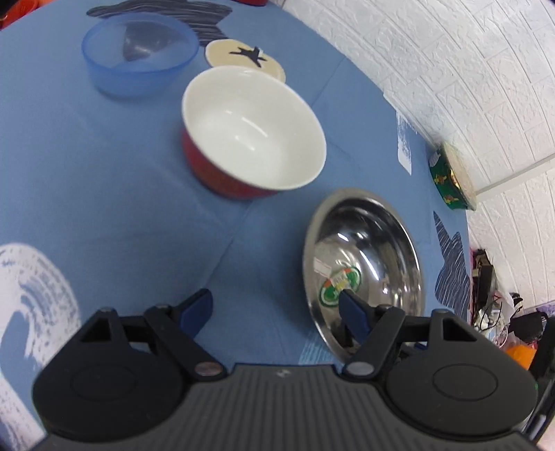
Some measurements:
[INFO] camera depth of the cream coaster at column 246, row 58 (millimetres): 259
[INFO] measured distance the cream coaster at column 246, row 58 to the blue translucent bowl at column 138, row 66 (millimetres): 134
[INFO] the red bowl at column 253, row 128 distance to camera (millimetres): 203
[INFO] the steel bowl at column 364, row 273 observed depth (millimetres): 223
[INFO] depth at the surface at column 465, row 236 (millimetres): 477
